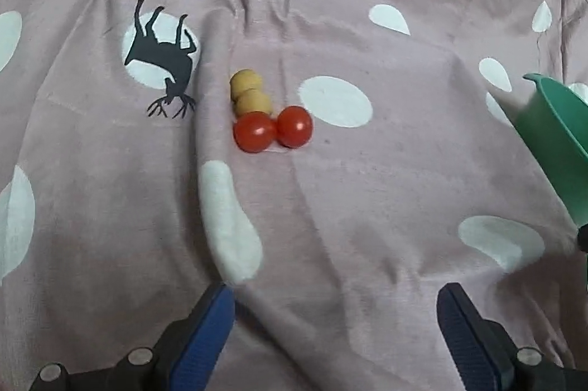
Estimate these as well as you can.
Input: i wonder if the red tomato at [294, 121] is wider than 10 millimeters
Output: Yes.
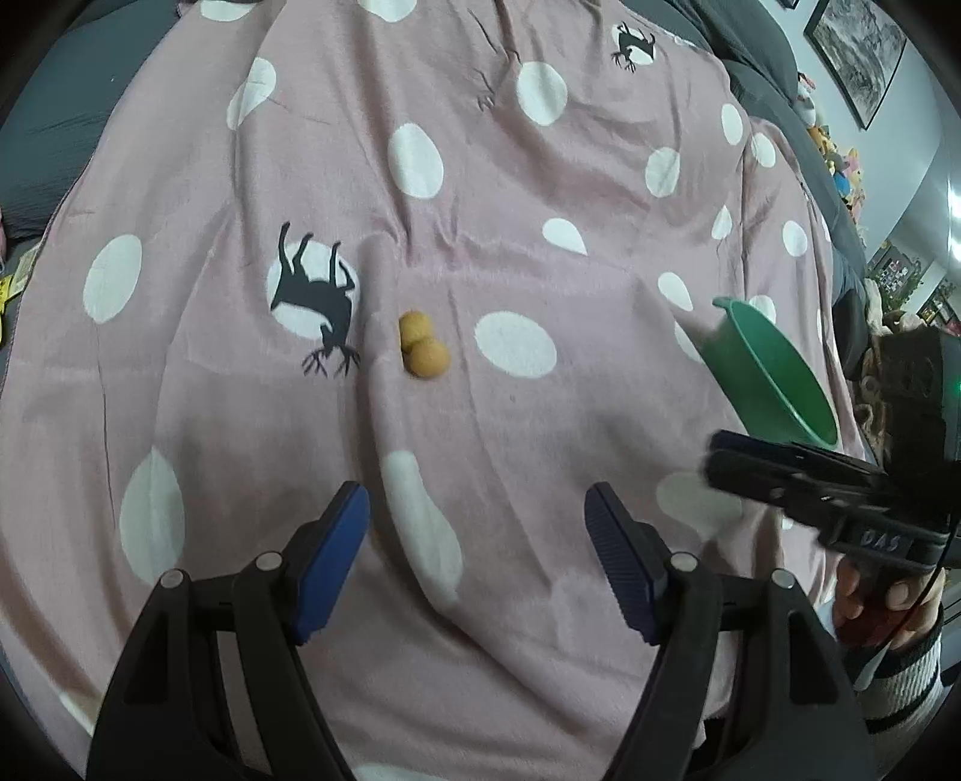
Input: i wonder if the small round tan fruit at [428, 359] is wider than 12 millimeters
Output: Yes.
